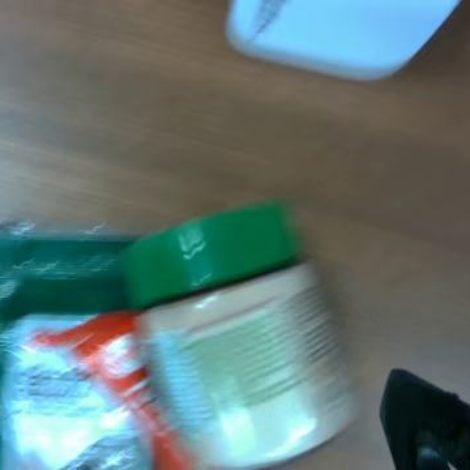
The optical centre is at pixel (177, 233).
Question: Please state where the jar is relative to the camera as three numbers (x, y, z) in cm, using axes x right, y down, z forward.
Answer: (2.0, 3.2, 14.0)

